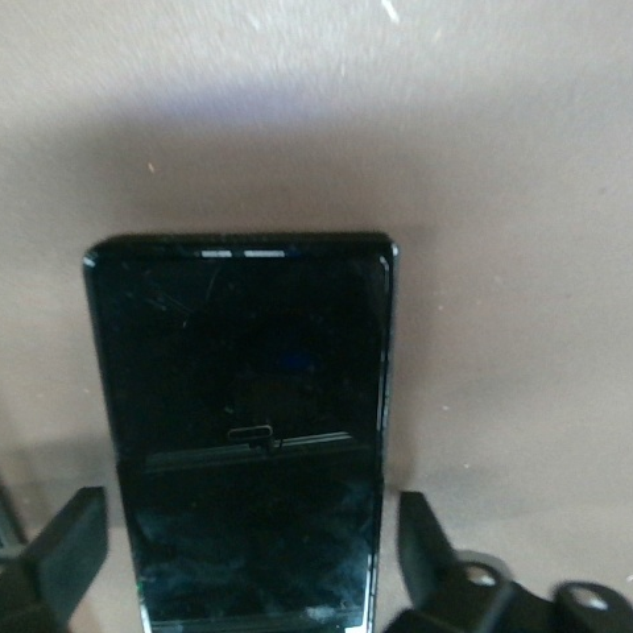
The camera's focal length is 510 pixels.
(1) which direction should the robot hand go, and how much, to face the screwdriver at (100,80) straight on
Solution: Not found.
